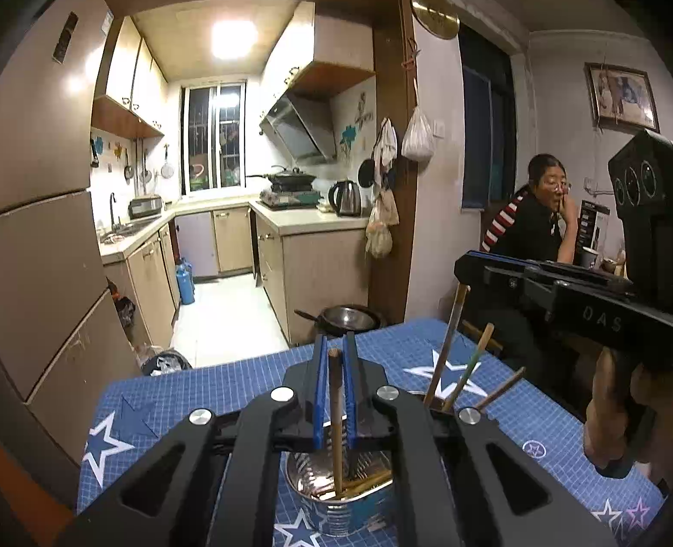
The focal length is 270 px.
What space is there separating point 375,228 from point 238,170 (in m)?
2.31

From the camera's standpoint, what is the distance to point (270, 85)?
1894mm

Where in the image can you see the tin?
(340, 507)

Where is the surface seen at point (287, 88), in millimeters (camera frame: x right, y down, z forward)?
(-327, -1245, 1431)

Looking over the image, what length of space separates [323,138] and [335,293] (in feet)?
3.66

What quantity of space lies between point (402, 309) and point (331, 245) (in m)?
0.51

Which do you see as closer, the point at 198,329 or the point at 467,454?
the point at 467,454

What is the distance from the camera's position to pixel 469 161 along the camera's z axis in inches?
51.90

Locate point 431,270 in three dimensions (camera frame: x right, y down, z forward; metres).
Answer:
(0.510, -0.018, 1.360)

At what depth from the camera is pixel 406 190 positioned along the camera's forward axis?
3.844 ft

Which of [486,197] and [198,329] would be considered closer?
[486,197]

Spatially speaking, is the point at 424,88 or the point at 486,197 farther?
the point at 486,197

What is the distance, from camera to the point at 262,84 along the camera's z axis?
224.6 centimetres

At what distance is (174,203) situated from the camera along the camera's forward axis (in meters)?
2.49

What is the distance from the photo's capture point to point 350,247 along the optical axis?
1437mm

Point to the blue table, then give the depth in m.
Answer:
[230,386], 0.392 m

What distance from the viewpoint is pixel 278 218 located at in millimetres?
1431

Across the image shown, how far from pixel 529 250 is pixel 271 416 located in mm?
1044

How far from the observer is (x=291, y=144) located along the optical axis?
2.19 metres
